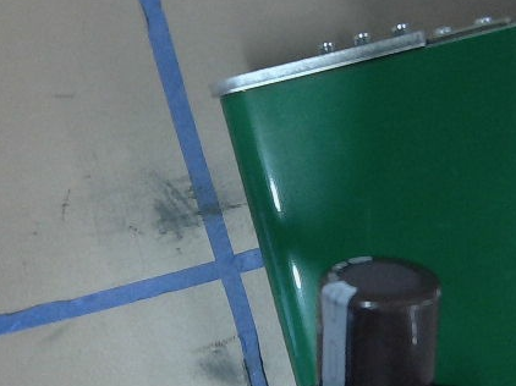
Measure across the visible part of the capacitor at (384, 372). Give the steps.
Real span: about 2.8 cm
Edges: (318, 368), (433, 375)
Span in the image = sqrt((433 - 318)^2 + (375 - 368)^2) = 115 px
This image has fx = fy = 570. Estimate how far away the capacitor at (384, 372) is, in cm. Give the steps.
Depth = focal length * real span / span in the image = 570 * 2.8 / 115 = 13.9 cm
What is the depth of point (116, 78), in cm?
27.5
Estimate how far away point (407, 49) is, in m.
0.21
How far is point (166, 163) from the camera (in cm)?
28.3
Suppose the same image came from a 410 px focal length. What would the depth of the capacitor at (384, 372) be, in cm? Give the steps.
Depth = focal length * real span / span in the image = 410 * 2.8 / 115 = 10.0 cm
